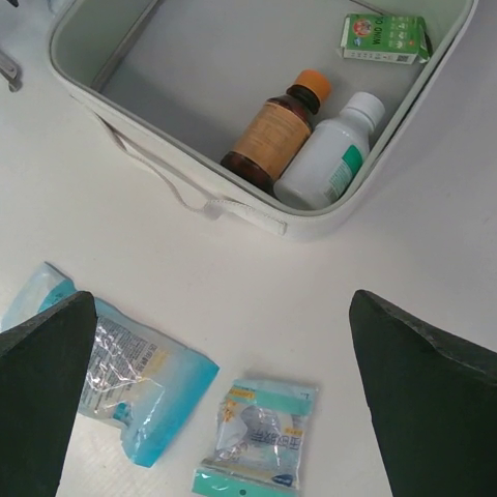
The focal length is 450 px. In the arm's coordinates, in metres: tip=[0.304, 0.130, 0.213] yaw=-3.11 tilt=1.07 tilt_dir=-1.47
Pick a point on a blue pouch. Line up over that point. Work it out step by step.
Blue pouch: pixel (151, 375)
Going straight down, the gripper lands at: (256, 315)
Offset right in the image ≈ -0.079 m
Offset up in the image ≈ -0.045 m
Image right, in the arm's axes = (cos(yaw), sin(yaw)) = (cos(-3.11), sin(-3.11)) = (-1.000, -0.032)
Image up, in the arm's axes = (-sin(yaw), cos(yaw)) = (0.032, -1.000)
Move = offset right · image right + offset up · image up = -0.079 · (-1.000, -0.032) + (-0.045) · (0.032, -1.000) = (0.078, 0.048) m
New position = tip + move = (0.304, 0.130) + (0.078, 0.048) = (0.382, 0.178) m
Length of the move = √(0.078² + 0.048²) = 0.092 m
Lined up already (within 0.02 m)? 0.092 ≥ 0.02, so no
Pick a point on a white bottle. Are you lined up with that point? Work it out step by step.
White bottle: pixel (310, 186)
Going straight down, the gripper lands at: (256, 315)
Offset right in the image ≈ 0.042 m
Offset up in the image ≈ 0.090 m
Image right, in the arm's axes = (cos(yaw), sin(yaw)) = (cos(-3.11), sin(-3.11)) = (-1.000, -0.032)
Image up, in the arm's axes = (-sin(yaw), cos(yaw)) = (0.032, -1.000)
Move = offset right · image right + offset up · image up = 0.042 · (-1.000, -0.032) + 0.090 · (0.032, -1.000) = (-0.039, -0.091) m
New position = tip + move = (0.304, 0.130) + (-0.039, -0.091) = (0.265, 0.039) m
Length of the move = √((-0.039)² + (-0.091)²) = 0.099 m
Lined up (within 0.02 m)? 0.099 ≥ 0.02, so no
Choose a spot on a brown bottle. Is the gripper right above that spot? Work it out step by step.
Brown bottle: pixel (276, 134)
Going straight down, the gripper lands at: (256, 315)
Offset right in the image ≈ 0.020 m
Offset up in the image ≈ 0.131 m
Image right, in the arm's axes = (cos(yaw), sin(yaw)) = (cos(-3.11), sin(-3.11)) = (-1.000, -0.032)
Image up, in the arm's axes = (-sin(yaw), cos(yaw)) = (0.032, -1.000)
Move = offset right · image right + offset up · image up = 0.020 · (-1.000, -0.032) + 0.131 · (0.032, -1.000) = (-0.016, -0.132) m
New position = tip + move = (0.304, 0.130) + (-0.016, -0.132) = (0.288, -0.002) m
Length of the move = √((-0.016)² + (-0.132)²) = 0.133 m
Lined up (within 0.02 m)? 0.133 ≥ 0.02, so no
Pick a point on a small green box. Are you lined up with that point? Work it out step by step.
Small green box: pixel (386, 38)
Going straight down, the gripper lands at: (256, 315)
Offset right in the image ≈ 0.109 m
Offset up in the image ≈ 0.218 m
Image right, in the arm's axes = (cos(yaw), sin(yaw)) = (cos(-3.11), sin(-3.11)) = (-1.000, -0.032)
Image up, in the arm's axes = (-sin(yaw), cos(yaw)) = (0.032, -1.000)
Move = offset right · image right + offset up · image up = 0.109 · (-1.000, -0.032) + 0.218 · (0.032, -1.000) = (-0.102, -0.221) m
New position = tip + move = (0.304, 0.130) + (-0.102, -0.221) = (0.202, -0.091) m
Length of the move = √((-0.102)² + (-0.221)²) = 0.243 m
Lined up (within 0.02 m)? 0.243 ≥ 0.02, so no
